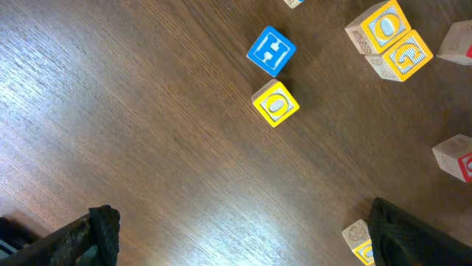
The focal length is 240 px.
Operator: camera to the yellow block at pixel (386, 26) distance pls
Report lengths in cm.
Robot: 18.8cm
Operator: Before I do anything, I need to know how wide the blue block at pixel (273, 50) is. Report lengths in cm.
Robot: 3.0cm
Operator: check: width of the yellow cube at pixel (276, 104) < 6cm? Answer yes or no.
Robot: yes
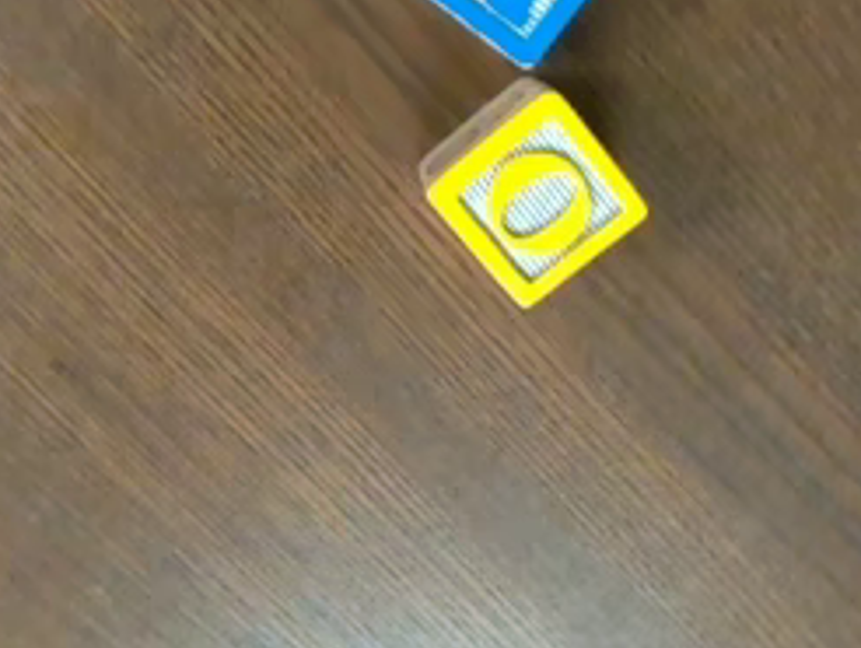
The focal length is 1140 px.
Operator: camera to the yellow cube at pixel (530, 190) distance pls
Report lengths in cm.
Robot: 20.9cm
